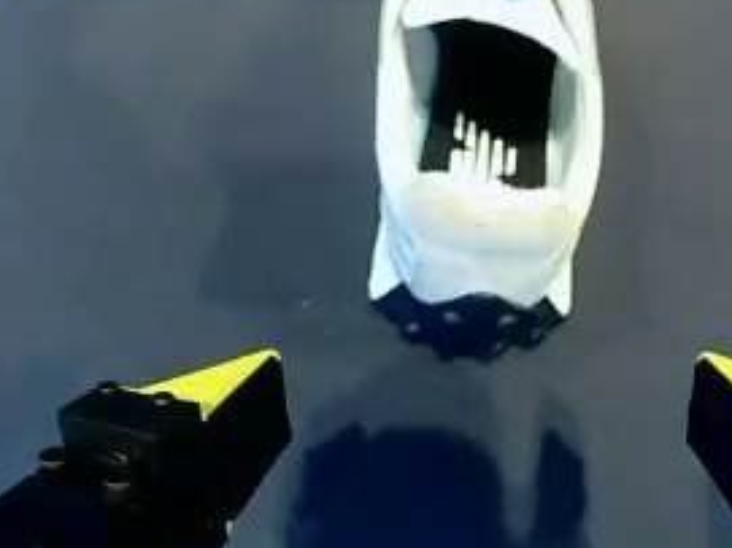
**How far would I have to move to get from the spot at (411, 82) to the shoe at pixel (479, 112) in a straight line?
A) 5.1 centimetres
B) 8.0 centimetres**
A)

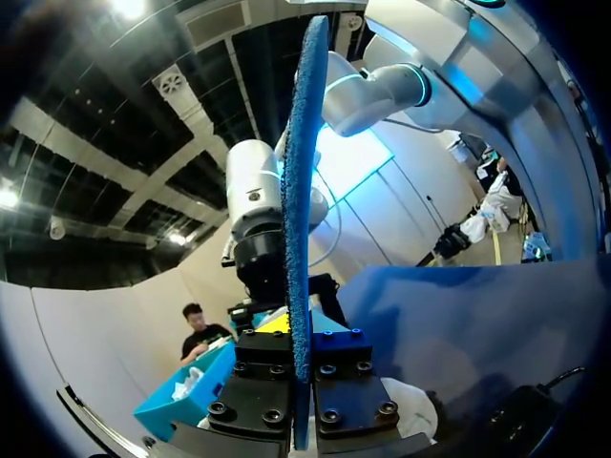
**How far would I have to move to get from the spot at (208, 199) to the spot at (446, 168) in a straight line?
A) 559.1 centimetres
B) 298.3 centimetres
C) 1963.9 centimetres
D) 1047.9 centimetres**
A)

